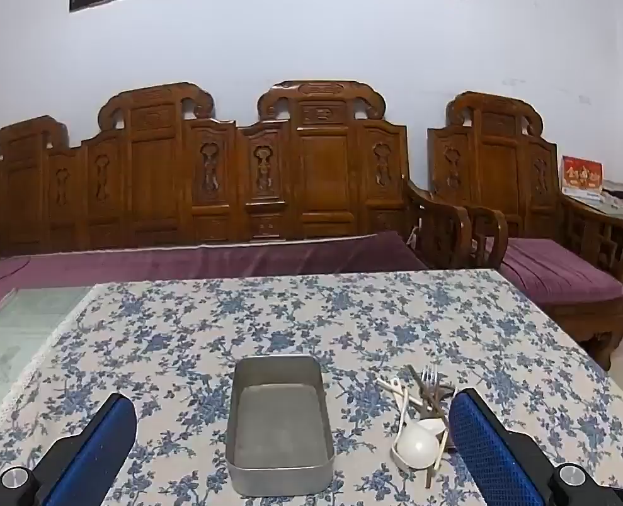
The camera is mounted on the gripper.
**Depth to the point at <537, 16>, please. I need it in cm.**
143.0 centimetres.

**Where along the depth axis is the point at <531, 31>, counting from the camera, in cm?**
145.5 centimetres.

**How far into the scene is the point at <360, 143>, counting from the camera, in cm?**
155.7 centimetres.

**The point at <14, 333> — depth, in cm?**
66.9 centimetres.

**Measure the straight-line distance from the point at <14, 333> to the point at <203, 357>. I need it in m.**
0.482 metres.

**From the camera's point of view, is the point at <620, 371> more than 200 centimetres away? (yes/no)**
No.

